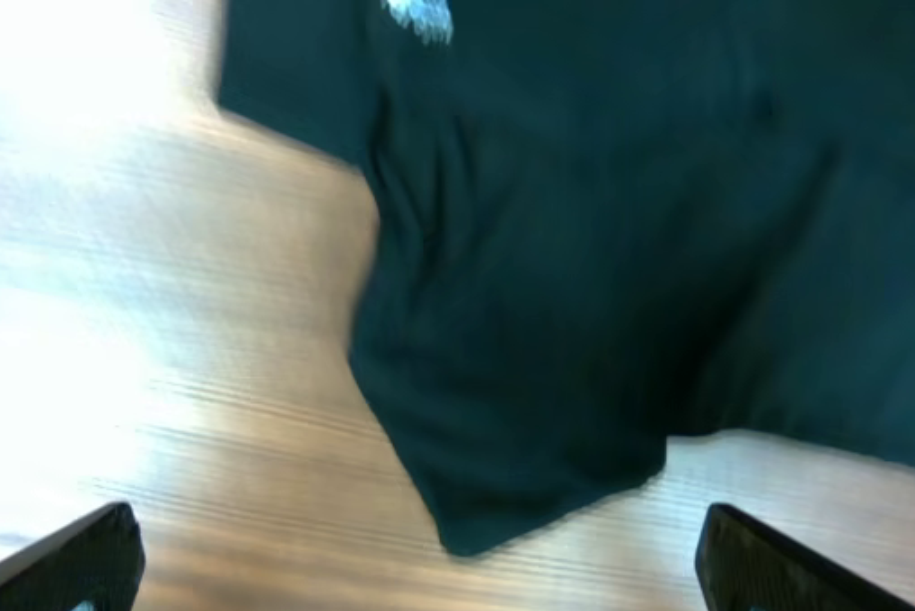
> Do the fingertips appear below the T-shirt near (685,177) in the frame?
Yes.
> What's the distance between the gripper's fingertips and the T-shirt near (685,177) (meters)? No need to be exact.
Around 0.27 m, I'd say.
